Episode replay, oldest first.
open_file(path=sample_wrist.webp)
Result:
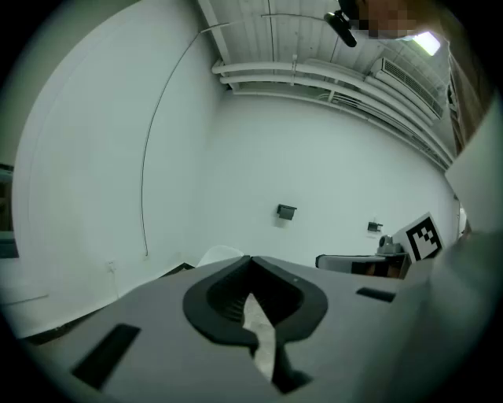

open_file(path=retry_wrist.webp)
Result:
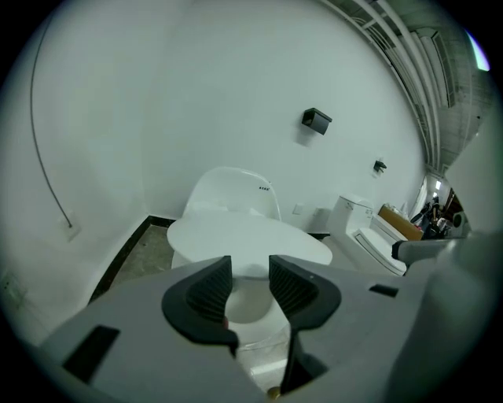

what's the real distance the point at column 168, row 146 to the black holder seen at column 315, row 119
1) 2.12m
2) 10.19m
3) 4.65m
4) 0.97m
4
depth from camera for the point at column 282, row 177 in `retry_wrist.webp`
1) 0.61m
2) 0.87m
2
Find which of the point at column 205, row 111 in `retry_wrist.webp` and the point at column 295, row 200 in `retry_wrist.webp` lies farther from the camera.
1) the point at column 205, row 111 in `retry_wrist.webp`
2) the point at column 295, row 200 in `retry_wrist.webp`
2
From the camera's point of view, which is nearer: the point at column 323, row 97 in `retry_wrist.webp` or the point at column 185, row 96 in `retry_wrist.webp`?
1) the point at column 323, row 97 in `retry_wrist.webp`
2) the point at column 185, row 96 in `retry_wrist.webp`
2
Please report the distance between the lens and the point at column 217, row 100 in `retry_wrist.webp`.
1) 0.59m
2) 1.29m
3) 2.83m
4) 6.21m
1
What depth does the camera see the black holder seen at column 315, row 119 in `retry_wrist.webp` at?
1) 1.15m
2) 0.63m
2
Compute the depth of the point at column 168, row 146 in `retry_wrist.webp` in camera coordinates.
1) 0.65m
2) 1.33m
1
